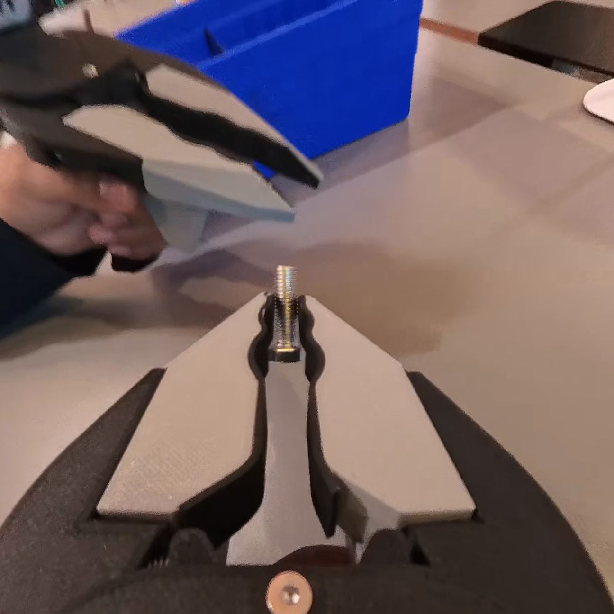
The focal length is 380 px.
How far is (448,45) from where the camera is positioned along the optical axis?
44.7 cm

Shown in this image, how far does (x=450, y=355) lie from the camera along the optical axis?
0.204m

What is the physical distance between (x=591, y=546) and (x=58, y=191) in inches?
11.19

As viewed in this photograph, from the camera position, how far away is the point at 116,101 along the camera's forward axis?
0.191m

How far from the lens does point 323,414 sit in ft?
0.267

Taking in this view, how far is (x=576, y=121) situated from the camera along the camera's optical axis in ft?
1.019

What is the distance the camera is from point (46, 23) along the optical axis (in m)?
1.280

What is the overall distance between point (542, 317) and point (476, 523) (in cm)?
17.7

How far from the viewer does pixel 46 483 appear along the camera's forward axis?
63 mm

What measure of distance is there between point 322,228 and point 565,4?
39.4 centimetres

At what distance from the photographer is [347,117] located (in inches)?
13.44

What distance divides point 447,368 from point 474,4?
51.9cm

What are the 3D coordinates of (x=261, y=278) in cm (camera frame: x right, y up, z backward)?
(-3.4, 1.8, -27.4)

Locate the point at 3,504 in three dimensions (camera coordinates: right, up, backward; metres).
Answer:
(-0.173, -0.113, -0.200)

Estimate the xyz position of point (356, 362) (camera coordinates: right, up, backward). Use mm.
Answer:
(12, -15, -98)

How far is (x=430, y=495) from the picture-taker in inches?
2.57

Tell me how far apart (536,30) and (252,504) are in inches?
20.73
